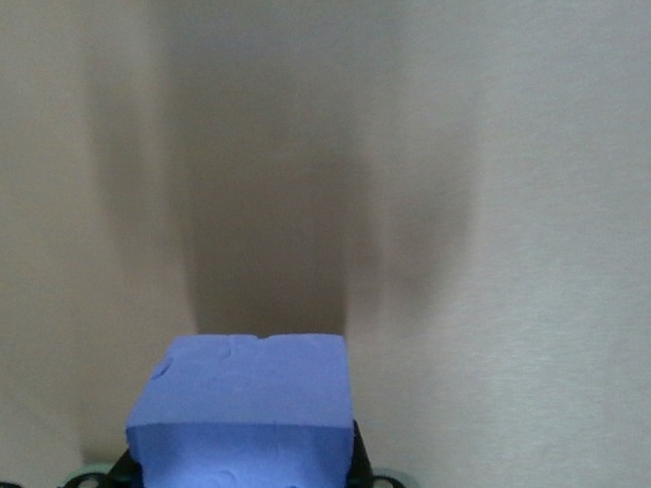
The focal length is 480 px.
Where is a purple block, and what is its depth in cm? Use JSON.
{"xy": [242, 420], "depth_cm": 12.1}
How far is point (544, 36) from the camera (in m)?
0.144
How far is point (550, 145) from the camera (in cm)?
15.2
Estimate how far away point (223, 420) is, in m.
0.121
